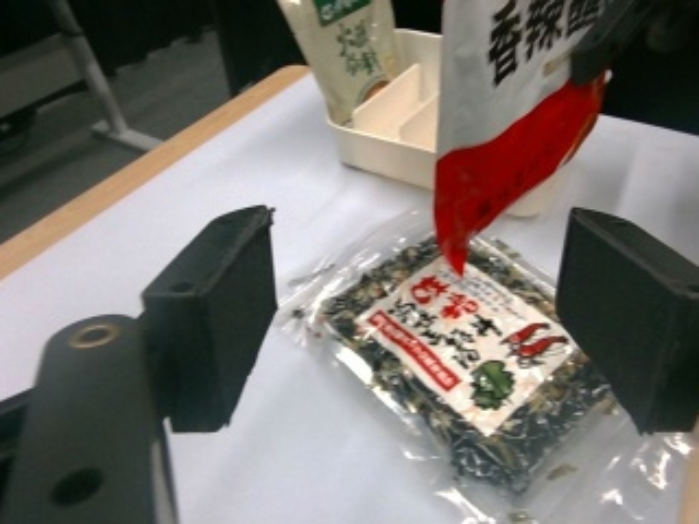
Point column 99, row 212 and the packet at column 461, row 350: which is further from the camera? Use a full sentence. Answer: Between point column 99, row 212 and the packet at column 461, row 350, the object deeper in the scene is point column 99, row 212.
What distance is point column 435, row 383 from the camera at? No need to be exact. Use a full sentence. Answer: Seen from the camera, point column 435, row 383 lies at a depth of 289 mm.
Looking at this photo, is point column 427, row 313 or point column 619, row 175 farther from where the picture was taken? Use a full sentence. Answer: Looking at point column 427, row 313 and point column 619, row 175, the one further back is point column 619, row 175.
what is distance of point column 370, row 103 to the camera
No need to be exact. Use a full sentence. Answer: In camera coordinates, point column 370, row 103 has a depth of 455 mm.
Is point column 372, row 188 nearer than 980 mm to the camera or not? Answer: Yes
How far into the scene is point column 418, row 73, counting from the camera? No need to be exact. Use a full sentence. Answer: Point column 418, row 73 lies at roughly 501 mm from the camera.
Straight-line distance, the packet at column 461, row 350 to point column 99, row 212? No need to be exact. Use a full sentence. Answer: The distance from the packet at column 461, row 350 to point column 99, row 212 is 387 mm.
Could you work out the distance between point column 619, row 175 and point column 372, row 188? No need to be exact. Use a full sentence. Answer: The actual distance between point column 619, row 175 and point column 372, row 188 is close to 242 mm.
